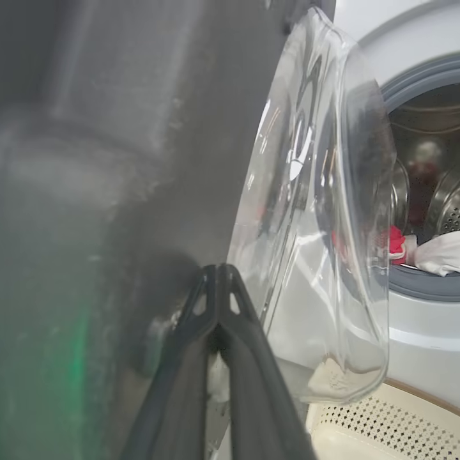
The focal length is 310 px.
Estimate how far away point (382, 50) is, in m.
0.392
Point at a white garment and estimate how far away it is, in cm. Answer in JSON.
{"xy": [445, 256], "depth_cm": 50.6}
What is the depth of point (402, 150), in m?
0.693
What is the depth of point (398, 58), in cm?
38.7
